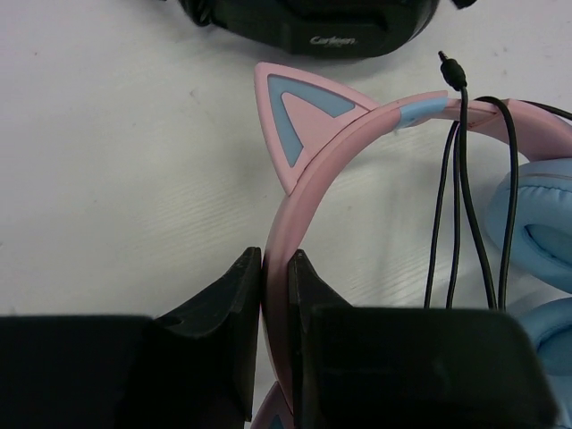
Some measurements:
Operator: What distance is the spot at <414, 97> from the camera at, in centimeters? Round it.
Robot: 14
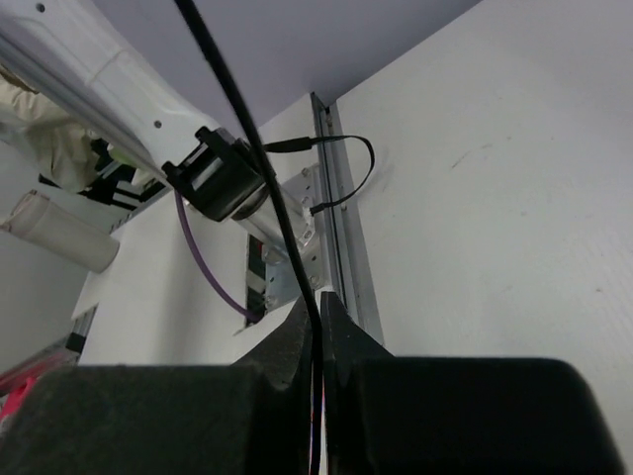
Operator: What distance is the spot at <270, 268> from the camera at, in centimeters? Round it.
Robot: 46
